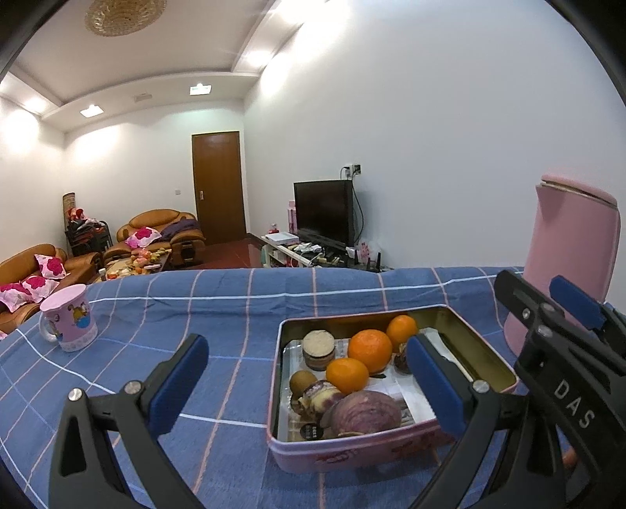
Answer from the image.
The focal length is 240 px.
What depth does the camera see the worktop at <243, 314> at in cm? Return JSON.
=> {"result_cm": 30.4}
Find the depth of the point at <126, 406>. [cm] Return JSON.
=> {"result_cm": 4.9}
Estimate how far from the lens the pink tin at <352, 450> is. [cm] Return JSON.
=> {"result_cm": 11.4}
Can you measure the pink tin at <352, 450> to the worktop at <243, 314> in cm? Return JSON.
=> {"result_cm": 22.6}
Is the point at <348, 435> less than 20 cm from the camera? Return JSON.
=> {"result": true}
